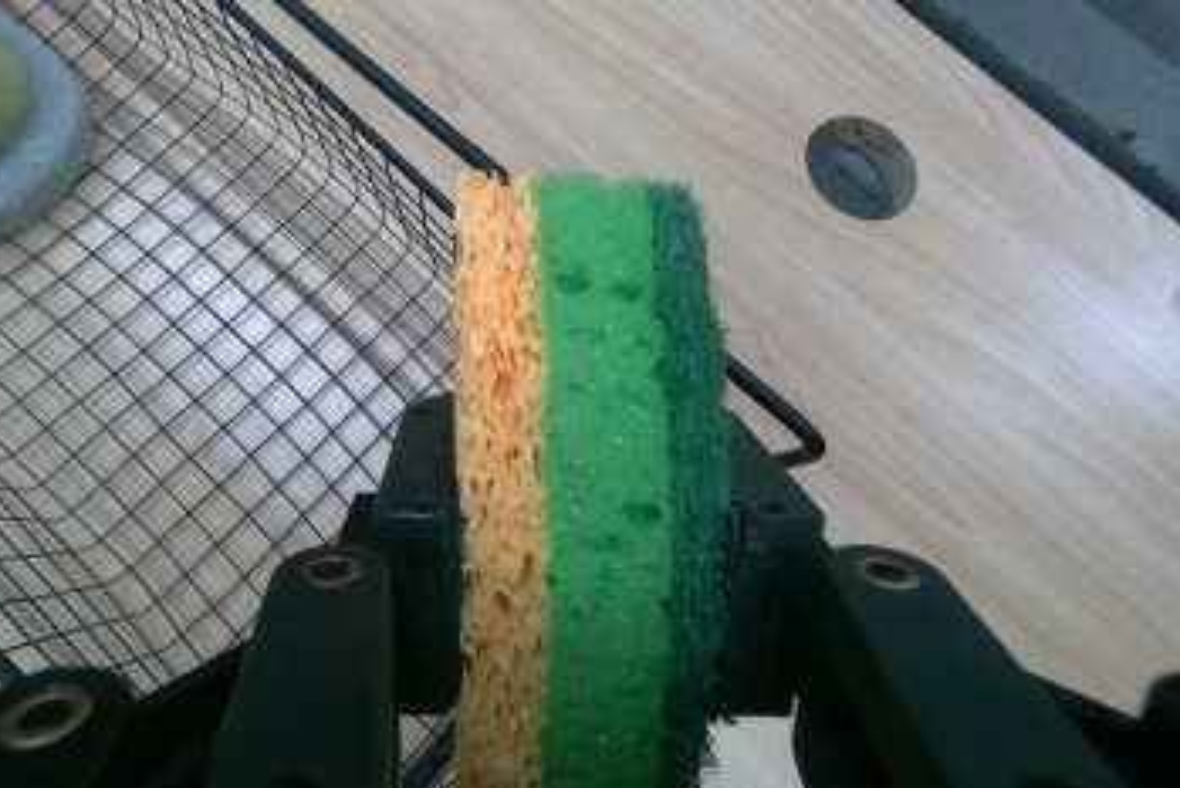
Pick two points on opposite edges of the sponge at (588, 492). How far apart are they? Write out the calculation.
Actual size ≈ 2.7 cm
Endpoints: (461, 492), (728, 492)
Size in the image = 728 - 461 = 267 px
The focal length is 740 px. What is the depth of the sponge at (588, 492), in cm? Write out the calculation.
Depth = focal length × actual size / size in the image = 740 × 2.7 / 267 = 7.5 cm
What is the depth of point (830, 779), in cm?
6.7
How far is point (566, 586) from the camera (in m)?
0.07
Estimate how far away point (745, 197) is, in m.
0.29
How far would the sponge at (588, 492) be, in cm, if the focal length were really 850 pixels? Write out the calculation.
Depth = focal length × actual size / size in the image = 850 × 2.7 / 267 = 8.6 cm
